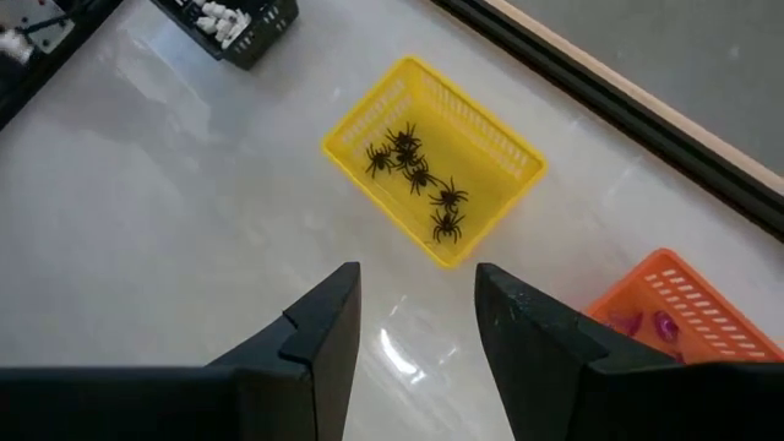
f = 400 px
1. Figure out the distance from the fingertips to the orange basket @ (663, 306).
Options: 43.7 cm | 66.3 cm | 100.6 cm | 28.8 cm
28.8 cm
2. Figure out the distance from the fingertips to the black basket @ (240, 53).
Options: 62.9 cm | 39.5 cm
39.5 cm
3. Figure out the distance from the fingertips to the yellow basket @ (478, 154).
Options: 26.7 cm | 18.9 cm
26.7 cm
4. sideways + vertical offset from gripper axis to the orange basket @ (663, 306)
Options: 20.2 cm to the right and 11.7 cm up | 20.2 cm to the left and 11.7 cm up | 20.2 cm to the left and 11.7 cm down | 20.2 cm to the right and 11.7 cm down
20.2 cm to the right and 11.7 cm down
